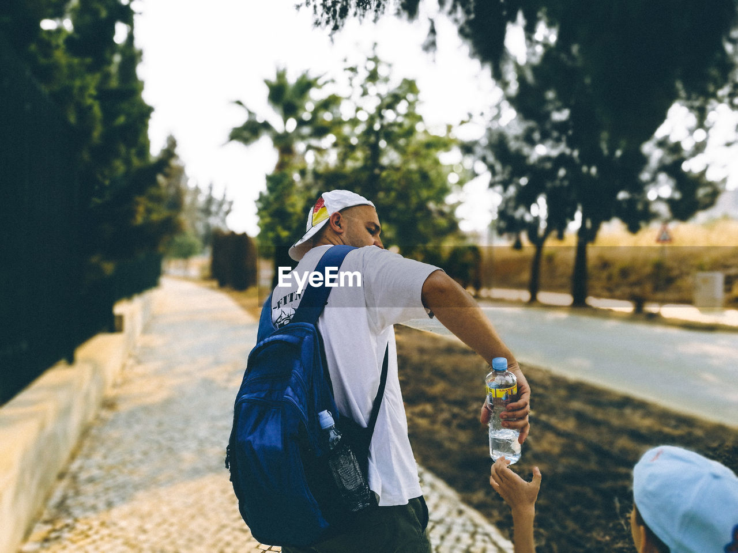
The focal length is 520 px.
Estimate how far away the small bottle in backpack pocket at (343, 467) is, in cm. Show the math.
Edges: (321, 411), (361, 510)
True size ≈ 29.1 cm
Apparent size = √((361 - 321)² + (510 - 411)²) = 107 px
Distance from the camera = focal length × true size / apparent size = 520 × 29.1 / 107 = 141.4 cm
